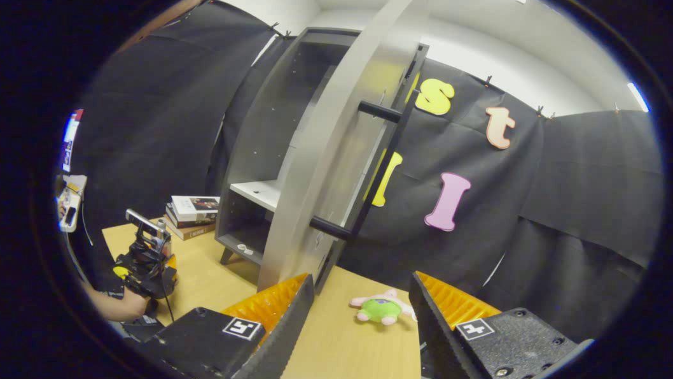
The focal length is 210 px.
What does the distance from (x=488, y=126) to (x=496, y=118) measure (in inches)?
3.35

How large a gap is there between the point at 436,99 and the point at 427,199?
0.594 meters

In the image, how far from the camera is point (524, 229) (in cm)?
68.6

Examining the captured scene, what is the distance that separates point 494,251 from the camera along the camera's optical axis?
797 mm

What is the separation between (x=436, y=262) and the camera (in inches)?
35.21

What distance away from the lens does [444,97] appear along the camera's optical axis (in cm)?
85.4

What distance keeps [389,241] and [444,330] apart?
3.059 feet

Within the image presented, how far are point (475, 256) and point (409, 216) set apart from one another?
0.456 meters

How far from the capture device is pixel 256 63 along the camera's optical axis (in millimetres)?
820

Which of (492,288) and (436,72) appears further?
(436,72)

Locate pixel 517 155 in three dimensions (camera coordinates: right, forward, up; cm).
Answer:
(95.0, 75.4, 22.4)

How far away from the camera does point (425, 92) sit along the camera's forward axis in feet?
2.889

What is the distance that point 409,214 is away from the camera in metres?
0.915

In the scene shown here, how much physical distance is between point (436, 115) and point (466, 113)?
18.0cm

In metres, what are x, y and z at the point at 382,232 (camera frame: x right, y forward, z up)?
(0.221, 0.947, -0.234)

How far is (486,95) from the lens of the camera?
78.8 centimetres

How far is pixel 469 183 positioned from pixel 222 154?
122.3cm

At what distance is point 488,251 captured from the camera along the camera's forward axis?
2.652 ft

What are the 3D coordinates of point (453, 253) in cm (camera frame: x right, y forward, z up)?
(59.4, 86.9, -37.2)
